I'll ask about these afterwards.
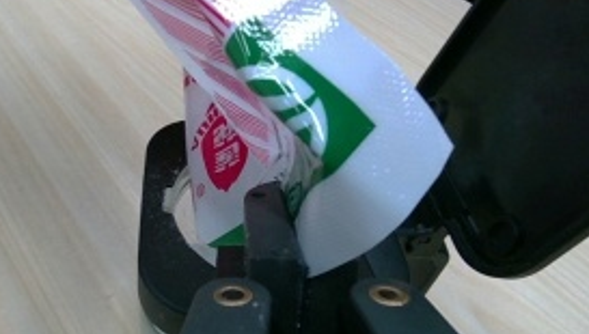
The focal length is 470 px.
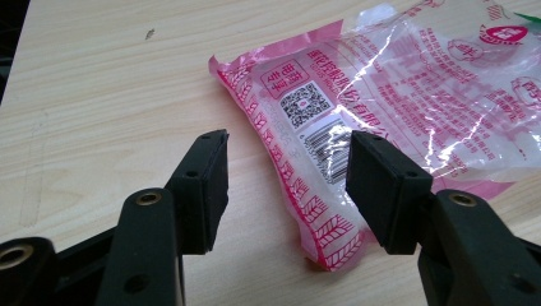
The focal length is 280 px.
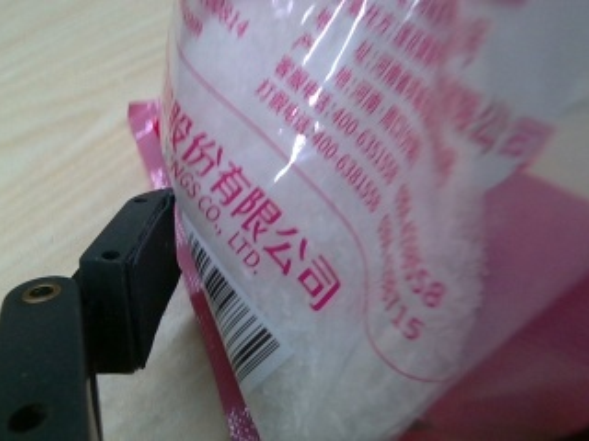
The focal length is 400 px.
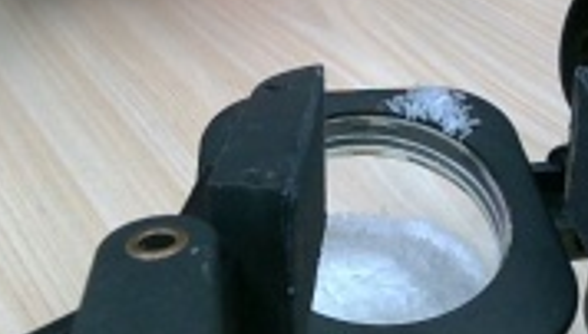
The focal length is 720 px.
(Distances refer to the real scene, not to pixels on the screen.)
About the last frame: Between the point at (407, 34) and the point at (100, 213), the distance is 159 mm.
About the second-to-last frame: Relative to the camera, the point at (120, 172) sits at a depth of 145 mm.
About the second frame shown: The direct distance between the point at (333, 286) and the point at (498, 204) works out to 99 mm.
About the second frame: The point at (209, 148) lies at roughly 90 mm from the camera.
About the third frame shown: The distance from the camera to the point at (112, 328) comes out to 69 mm.
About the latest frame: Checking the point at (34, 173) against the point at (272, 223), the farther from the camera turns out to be the point at (34, 173).
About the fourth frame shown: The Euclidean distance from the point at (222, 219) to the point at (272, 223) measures 5 mm.
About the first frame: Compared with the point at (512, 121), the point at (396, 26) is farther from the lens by 330 mm.
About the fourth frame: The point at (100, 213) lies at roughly 258 mm from the camera.
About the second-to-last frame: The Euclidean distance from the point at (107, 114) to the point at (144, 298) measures 119 mm.
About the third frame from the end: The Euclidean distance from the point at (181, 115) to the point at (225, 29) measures 99 mm.
